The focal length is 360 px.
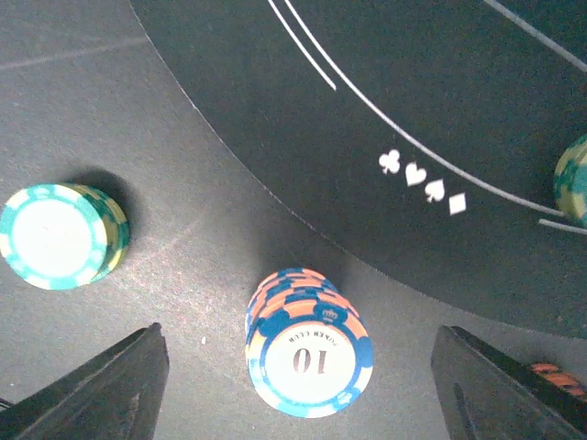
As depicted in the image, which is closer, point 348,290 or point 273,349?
point 273,349

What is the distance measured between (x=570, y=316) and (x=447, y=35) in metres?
0.128

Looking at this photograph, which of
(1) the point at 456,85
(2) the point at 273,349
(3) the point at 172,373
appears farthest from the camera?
(3) the point at 172,373

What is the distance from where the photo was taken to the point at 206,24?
5.20 inches

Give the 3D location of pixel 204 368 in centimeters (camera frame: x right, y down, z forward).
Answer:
(-3.8, 6.5, 15.7)

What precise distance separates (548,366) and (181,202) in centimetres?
17.4

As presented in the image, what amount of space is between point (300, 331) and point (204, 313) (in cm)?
5.8

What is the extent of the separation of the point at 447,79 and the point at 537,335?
0.383ft

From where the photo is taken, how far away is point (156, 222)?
0.480 feet

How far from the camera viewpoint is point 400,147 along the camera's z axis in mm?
140

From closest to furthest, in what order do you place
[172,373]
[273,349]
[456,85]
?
[273,349] → [456,85] → [172,373]

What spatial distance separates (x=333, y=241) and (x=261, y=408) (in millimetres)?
83

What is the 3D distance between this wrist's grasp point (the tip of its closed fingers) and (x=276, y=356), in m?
0.019

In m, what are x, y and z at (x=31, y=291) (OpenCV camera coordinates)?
(-0.109, 0.030, 0.150)

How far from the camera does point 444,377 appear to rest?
87 millimetres

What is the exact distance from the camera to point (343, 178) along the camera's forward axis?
0.142 metres

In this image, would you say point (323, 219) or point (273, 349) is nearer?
point (273, 349)

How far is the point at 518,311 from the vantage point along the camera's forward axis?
5.97 inches

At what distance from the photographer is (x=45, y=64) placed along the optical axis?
0.135 metres

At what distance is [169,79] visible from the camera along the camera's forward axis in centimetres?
13.7

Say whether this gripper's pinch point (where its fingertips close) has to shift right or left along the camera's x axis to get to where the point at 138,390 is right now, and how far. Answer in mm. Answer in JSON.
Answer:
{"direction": "left", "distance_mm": 37}

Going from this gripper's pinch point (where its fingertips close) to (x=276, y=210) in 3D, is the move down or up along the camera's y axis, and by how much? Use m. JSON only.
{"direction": "up", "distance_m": 0.038}

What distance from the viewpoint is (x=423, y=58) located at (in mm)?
135

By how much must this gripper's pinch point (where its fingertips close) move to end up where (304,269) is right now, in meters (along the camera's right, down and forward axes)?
(0.003, -0.013, 0.054)

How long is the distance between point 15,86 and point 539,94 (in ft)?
0.664

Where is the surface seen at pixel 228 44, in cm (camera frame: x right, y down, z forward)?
(-2.3, -6.6, 13.3)

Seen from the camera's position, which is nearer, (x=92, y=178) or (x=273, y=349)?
(x=273, y=349)
